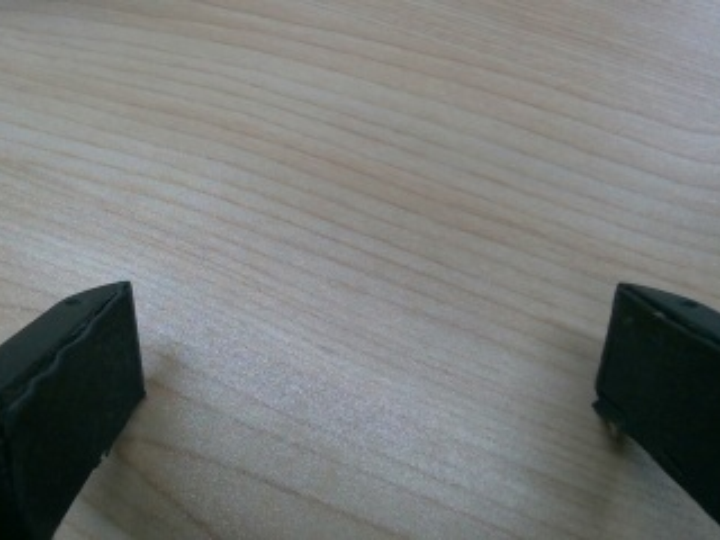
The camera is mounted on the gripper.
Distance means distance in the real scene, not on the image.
Measured point to point, point <365, 124> and point <466, 437> are 8 centimeters apart.
The photo places point <356, 394> at a depth of 10 centimeters.
Point <466, 437> and point <678, 331> differ in depth, and the closer of them is point <678, 331>.
Point <365, 124> lies at roughly 13 centimeters from the camera.
The distance between the lens and point <478, 183> is 12 centimeters.
Point <518, 176> lies at roughly 12 centimeters from the camera.
Looking through the camera, point <597, 280> is about 11 centimeters away.
